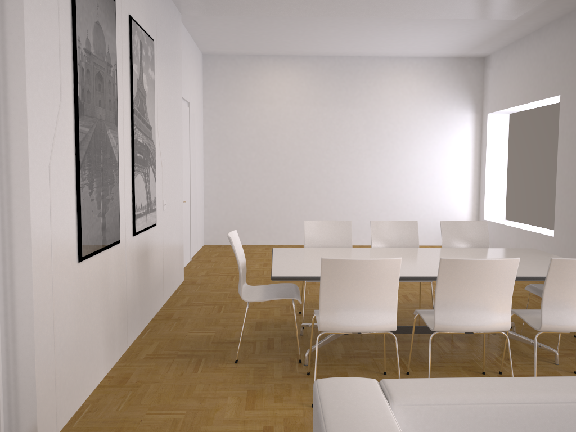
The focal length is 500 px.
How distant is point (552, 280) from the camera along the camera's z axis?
300 centimetres

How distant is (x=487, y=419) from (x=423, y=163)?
8.40 metres

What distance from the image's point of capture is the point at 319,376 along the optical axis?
3.47 meters

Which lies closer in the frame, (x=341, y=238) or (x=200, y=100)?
(x=341, y=238)

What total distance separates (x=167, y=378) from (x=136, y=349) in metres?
0.67

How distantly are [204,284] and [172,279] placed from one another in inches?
22.4

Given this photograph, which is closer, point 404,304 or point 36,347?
point 36,347

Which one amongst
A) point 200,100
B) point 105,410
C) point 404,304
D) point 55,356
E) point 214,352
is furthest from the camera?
point 200,100

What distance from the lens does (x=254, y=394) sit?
3197 millimetres

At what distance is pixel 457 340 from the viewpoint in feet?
13.9

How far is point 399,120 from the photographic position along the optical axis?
365 inches

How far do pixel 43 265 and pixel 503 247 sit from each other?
764cm

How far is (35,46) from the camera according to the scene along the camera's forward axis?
7.97 feet

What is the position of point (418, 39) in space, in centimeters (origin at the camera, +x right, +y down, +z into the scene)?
(208, -264, 792)

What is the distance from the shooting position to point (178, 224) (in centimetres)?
601

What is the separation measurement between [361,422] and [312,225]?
3.80 meters

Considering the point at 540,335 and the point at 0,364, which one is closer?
the point at 0,364

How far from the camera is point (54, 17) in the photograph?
8.68ft

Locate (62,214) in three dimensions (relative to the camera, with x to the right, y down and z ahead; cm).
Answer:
(-124, 5, 275)

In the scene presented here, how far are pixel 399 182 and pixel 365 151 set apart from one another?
87 centimetres

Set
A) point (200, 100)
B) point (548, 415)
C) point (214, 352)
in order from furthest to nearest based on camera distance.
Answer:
point (200, 100) → point (214, 352) → point (548, 415)

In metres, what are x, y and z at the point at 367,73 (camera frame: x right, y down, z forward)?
(1.47, -2.43, 9.18)

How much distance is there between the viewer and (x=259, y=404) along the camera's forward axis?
3.05 metres
